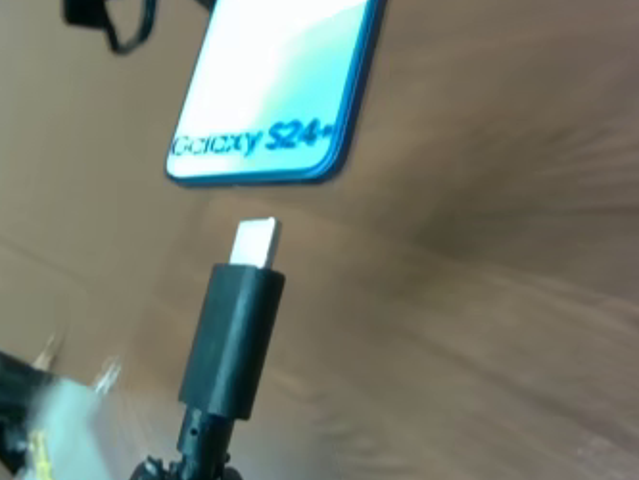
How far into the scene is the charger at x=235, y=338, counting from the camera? Around 0.085 meters.
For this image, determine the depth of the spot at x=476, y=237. Around 0.536 meters.
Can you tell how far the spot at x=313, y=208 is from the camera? Around 0.736 meters.
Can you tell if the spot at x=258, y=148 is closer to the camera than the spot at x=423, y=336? Yes.
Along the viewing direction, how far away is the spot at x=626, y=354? Around 0.404 meters.
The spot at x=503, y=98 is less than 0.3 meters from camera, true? No.
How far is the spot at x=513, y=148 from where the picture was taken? Around 0.556 meters.
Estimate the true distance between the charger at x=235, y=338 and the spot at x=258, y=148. Around 0.117 meters.
